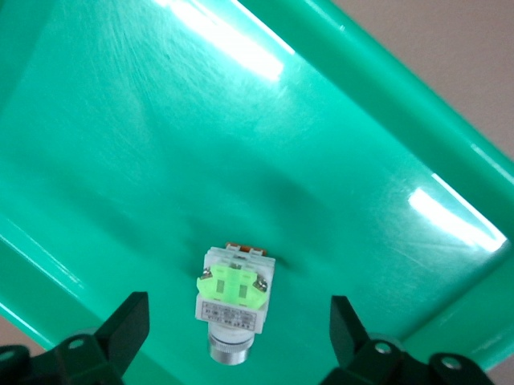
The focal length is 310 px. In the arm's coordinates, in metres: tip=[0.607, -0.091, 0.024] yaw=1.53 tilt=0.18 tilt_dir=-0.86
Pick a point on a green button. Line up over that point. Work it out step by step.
Green button: at (231, 298)
Going straight down, the gripper lands at: (240, 313)
Gap right in the picture ≈ -0.003 m
Gap up in the picture ≈ 0.009 m
Picture right, in the arm's axes = (cos(yaw), sin(yaw)) = (cos(1.53), sin(1.53)) = (0.041, 0.999)
Picture up, in the arm's axes = (-sin(yaw), cos(yaw)) = (-0.999, 0.041)
Move = gap right · picture right + gap up · picture up = -0.003 · (0.041, 0.999) + 0.009 · (-0.999, 0.041) = (-0.009, -0.003) m
Target = tip + move = (0.607, -0.091) + (-0.009, -0.003) = (0.598, -0.094) m
Length of the move = √((-0.009)² + (-0.003)²) = 0.009 m
Already lined up (within 0.02 m)? 0.009 < 0.02, so yes
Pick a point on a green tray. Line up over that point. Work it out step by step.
Green tray: at (377, 129)
Going straight down, the gripper lands at: (240, 313)
Gap right in the picture ≈ 0.070 m
Gap up in the picture ≈ 0.094 m
Picture right, in the arm's axes = (cos(yaw), sin(yaw)) = (cos(1.53), sin(1.53)) = (0.041, 0.999)
Picture up, in the arm's axes = (-sin(yaw), cos(yaw)) = (-0.999, 0.041)
Move = gap right · picture right + gap up · picture up = 0.070 · (0.041, 0.999) + 0.094 · (-0.999, 0.041) = (-0.091, 0.074) m
Target = tip + move = (0.607, -0.091) + (-0.091, 0.074) = (0.516, -0.017) m
Length of the move = √((-0.091)² + 0.074²) = 0.117 m
Already lined up (within 0.02 m)? 0.117 ≥ 0.02, so no
